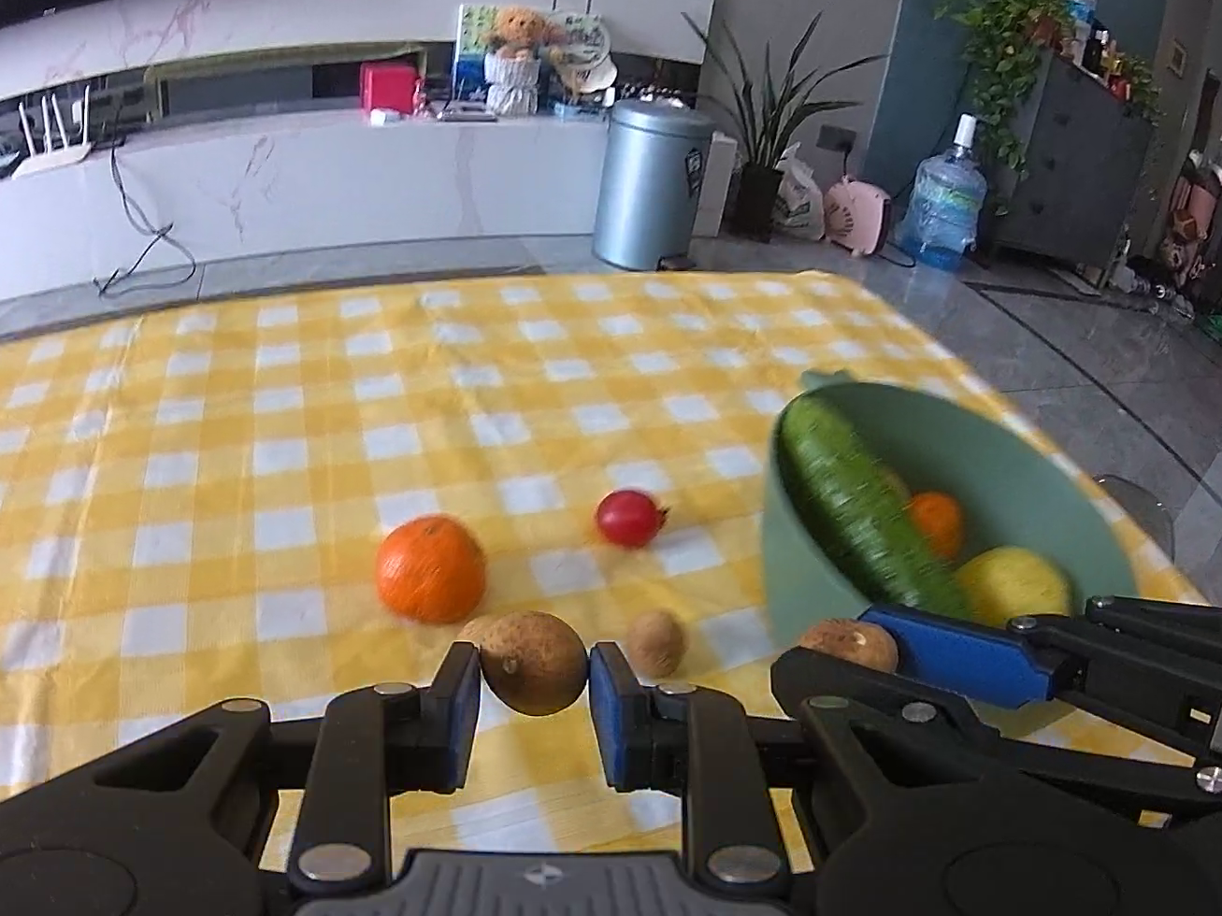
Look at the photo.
Question: Is the red fruit small enough across to fit a 4 centimetres opening?
A: No
B: Yes
Answer: B

Question: Pick the nearer of the green bowl and the grey bin.
A: the grey bin
B: the green bowl
Answer: B

Question: Of the cucumber and the red fruit, which one is farther from the camera?
A: the red fruit
B: the cucumber
Answer: A

